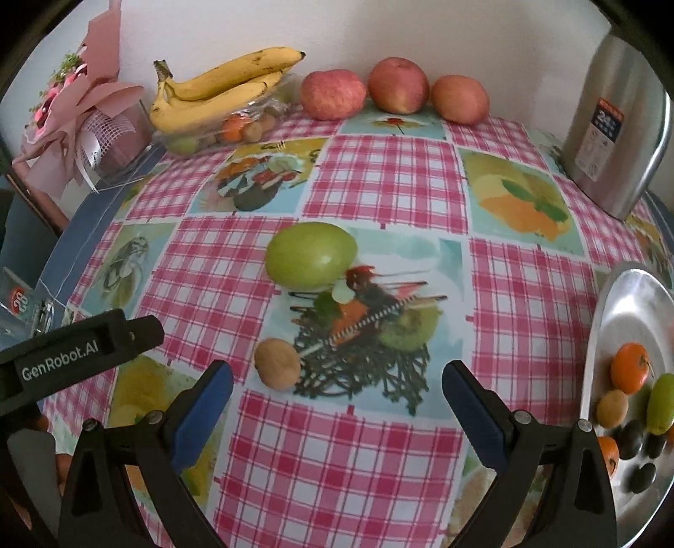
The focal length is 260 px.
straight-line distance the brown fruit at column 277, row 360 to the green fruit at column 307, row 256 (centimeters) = 5.5
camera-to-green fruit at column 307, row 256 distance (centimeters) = 13.4
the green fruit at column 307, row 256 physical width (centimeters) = 5.0
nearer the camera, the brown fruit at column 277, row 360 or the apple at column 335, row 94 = brown fruit
